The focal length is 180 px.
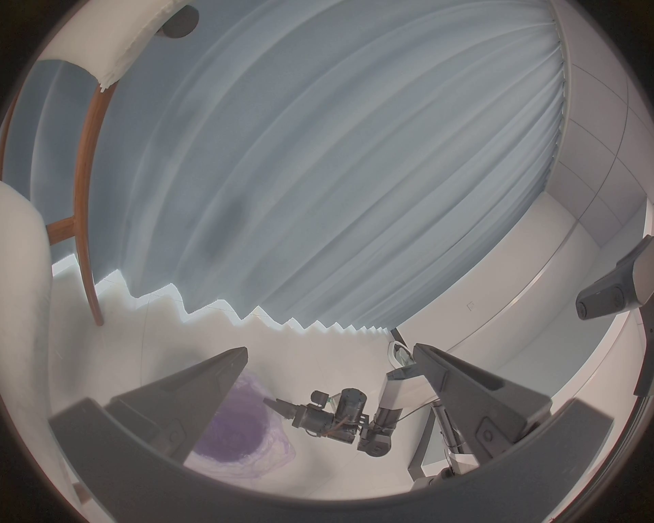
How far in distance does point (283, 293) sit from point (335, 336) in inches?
23.84

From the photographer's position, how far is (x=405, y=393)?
0.848 feet

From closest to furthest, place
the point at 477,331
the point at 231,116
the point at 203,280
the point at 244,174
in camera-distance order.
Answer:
the point at 231,116 < the point at 244,174 < the point at 203,280 < the point at 477,331

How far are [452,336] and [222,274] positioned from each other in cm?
221.4

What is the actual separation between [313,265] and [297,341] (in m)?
0.458

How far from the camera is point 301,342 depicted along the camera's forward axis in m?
0.903

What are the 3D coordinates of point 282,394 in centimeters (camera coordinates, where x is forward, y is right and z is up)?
(61.0, -17.9, -54.5)

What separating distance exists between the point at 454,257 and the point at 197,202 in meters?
1.393

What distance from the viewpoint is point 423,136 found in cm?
39.2

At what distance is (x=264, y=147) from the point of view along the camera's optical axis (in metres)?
0.345

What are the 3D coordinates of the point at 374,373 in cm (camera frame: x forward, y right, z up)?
(120.6, 37.2, -86.1)

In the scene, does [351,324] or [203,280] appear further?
[351,324]

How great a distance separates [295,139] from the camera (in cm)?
32.2

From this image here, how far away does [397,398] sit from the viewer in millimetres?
261

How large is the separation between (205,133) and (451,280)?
2.026 meters

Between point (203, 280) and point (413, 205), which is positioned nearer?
point (203, 280)

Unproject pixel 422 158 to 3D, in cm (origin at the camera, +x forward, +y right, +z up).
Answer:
(41.9, 27.3, 29.3)

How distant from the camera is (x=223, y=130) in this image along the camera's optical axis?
0.823ft

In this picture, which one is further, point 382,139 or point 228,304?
point 228,304

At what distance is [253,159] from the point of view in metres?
0.360

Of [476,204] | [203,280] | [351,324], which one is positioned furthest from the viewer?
[351,324]

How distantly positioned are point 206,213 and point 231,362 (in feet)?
1.557

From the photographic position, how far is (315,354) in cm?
91.8
